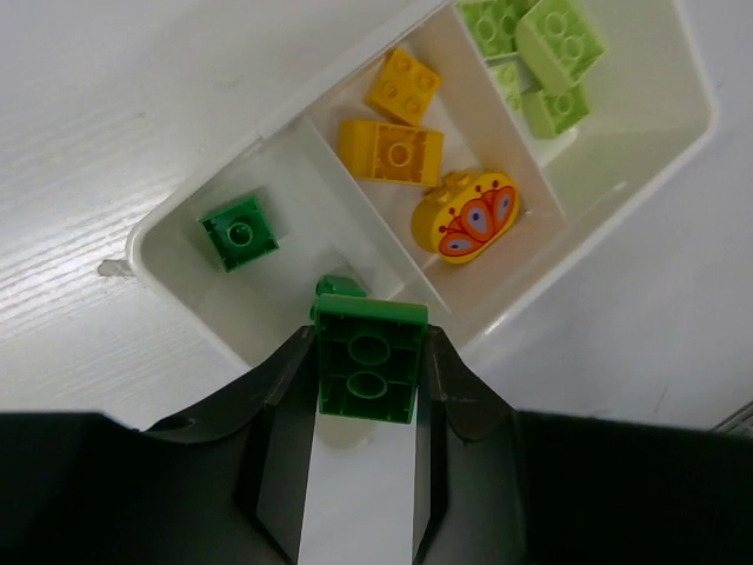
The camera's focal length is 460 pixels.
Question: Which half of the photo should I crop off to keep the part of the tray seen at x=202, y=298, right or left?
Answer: right

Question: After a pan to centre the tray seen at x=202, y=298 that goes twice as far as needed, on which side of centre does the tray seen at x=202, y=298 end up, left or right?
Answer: right

